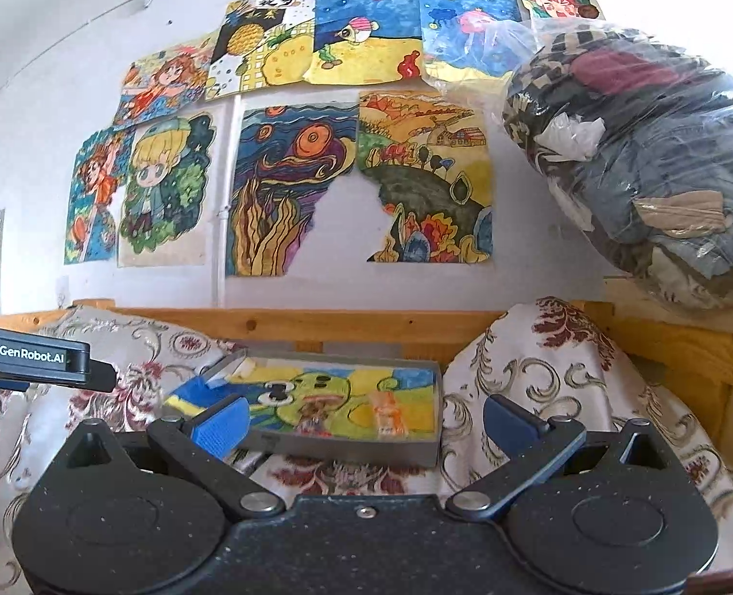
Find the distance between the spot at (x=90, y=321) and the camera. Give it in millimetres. 495
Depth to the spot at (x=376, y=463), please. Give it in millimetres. 355
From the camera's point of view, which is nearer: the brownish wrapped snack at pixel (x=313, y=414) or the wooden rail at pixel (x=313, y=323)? brownish wrapped snack
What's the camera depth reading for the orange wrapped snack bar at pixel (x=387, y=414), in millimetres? 406
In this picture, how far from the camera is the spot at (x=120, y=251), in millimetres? 730
